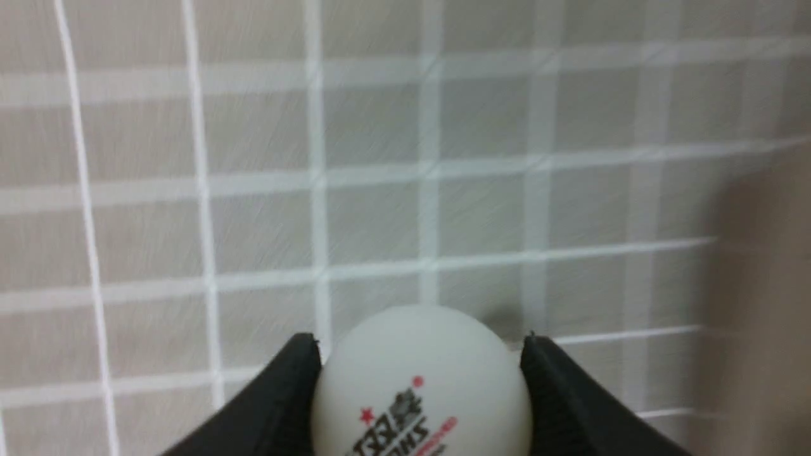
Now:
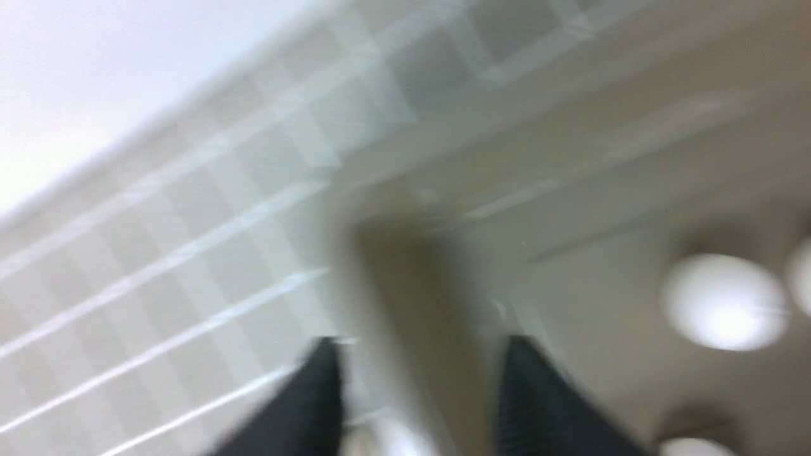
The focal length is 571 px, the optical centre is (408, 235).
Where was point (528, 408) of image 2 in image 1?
on the gripper
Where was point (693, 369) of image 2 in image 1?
out of view
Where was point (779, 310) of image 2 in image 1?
out of view
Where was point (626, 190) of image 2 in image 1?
out of view
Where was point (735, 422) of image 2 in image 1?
out of view
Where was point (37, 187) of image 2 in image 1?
out of view
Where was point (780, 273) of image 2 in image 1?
out of view
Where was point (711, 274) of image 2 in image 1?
out of view
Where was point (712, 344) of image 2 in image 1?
out of view
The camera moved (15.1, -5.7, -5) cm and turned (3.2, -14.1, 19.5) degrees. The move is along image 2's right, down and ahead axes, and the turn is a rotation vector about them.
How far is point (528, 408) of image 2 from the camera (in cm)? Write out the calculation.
Match in image 1: it moves with the camera, so can't triangulate
Depth by eye ≈ 9.3 cm
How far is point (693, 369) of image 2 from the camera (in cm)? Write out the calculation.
Match in image 1: out of view, so can't triangulate
Depth by eye ≈ 27.3 cm
